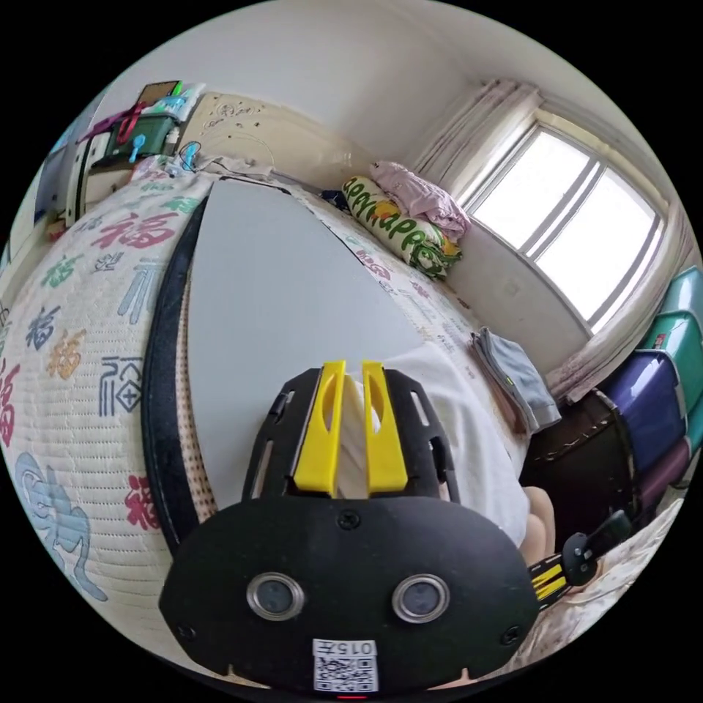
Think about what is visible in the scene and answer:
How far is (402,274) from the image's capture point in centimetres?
90.9

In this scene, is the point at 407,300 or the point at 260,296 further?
the point at 407,300

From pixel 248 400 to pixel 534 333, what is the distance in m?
1.56

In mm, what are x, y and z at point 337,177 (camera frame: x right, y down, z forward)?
(-140, -1664, 1457)

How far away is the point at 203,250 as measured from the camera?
0.29m

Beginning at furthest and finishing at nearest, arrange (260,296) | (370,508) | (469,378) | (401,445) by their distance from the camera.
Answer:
(469,378)
(260,296)
(401,445)
(370,508)

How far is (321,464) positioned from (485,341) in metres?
0.78

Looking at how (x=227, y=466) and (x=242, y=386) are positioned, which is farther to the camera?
(x=242, y=386)

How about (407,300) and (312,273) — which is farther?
(407,300)

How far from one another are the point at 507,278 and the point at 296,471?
5.396 ft

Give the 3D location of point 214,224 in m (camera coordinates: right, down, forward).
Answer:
(-0.339, -0.327, 0.369)

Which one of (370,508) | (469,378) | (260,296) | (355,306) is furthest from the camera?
(469,378)

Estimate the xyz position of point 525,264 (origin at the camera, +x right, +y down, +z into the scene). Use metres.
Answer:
(1.176, -0.640, 1.020)

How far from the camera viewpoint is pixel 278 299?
31.4cm

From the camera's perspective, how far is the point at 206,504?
0.12 meters

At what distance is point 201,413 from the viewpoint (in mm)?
160

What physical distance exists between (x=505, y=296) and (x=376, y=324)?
1.32 metres

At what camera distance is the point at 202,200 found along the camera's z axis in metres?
0.45

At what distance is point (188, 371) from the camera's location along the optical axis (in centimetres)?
17.5

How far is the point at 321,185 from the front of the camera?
146.6cm

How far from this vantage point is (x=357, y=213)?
4.335 feet

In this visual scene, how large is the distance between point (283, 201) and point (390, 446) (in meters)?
1.10

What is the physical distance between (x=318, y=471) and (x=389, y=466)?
0.03 m
